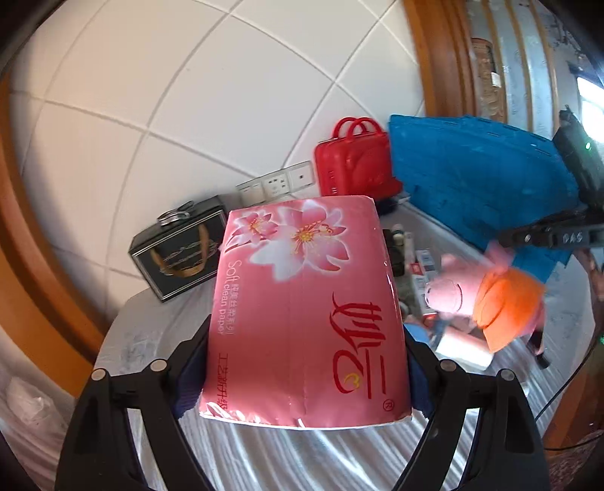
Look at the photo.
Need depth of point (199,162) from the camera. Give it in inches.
21.5 in

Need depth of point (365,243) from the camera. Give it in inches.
3.9 in

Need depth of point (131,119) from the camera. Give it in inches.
15.5 in

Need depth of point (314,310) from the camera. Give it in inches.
3.4 in

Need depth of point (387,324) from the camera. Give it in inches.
3.2 in

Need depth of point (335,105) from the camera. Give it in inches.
25.2 in

